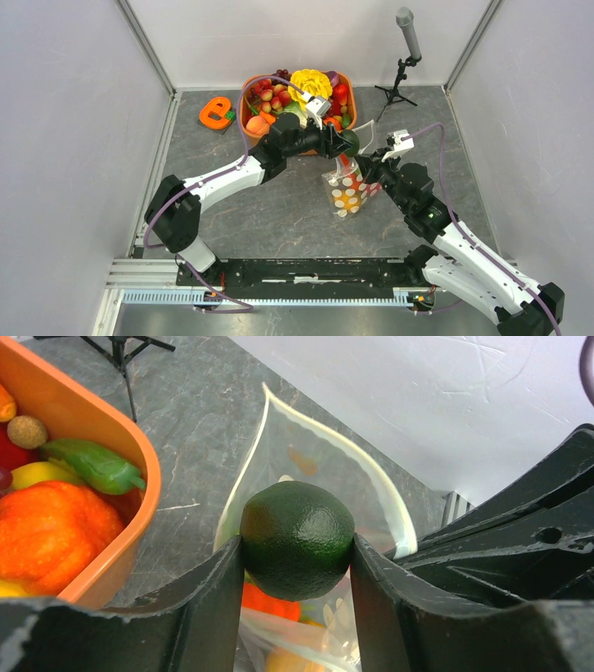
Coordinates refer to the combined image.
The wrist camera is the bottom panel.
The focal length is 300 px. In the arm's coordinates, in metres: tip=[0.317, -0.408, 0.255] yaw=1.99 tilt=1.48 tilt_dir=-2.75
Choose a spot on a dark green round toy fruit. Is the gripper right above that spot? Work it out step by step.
Dark green round toy fruit: pixel (297, 537)
Where the gripper would land: (297, 542)
Error right in the image ≈ -0.011 m
Error up in the image ≈ -0.012 m
Image right, in the arm's axes = (cos(yaw), sin(yaw)) = (cos(1.99), sin(1.99)) = (-0.407, 0.913)
Image up, in the arm's axes = (-sin(yaw), cos(yaw)) = (-0.913, -0.407)
Move = error right · image right + error up · image up = -0.011 · (-0.407, 0.913) + (-0.012) · (-0.913, -0.407) = (0.015, -0.005) m
Target = tip + move = (0.317, -0.408) + (0.015, -0.005) = (0.332, -0.413) m
Length of the move = √(0.015² + (-0.005)²) = 0.016 m
Lined up (within 0.02 m)? 0.016 < 0.02, so yes
